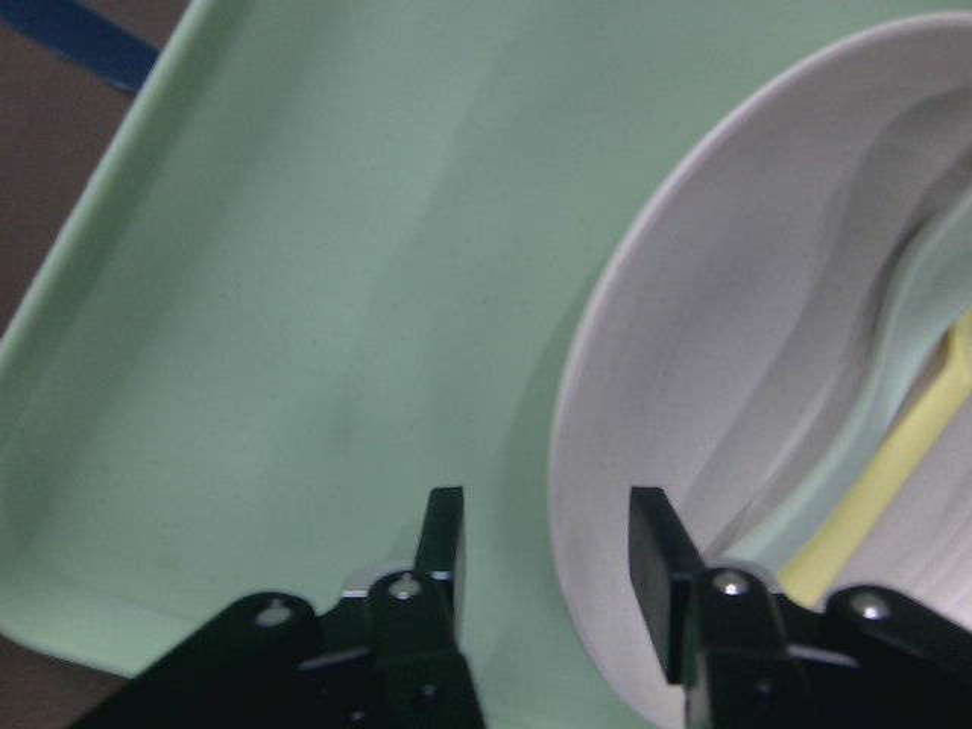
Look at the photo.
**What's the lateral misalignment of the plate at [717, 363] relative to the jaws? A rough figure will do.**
4 centimetres to the right.

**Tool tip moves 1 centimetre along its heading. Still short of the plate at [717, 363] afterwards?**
Yes.

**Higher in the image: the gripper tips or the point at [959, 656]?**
The gripper tips.

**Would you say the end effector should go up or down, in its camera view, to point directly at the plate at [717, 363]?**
Up.

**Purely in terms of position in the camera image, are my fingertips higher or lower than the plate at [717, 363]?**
Lower.

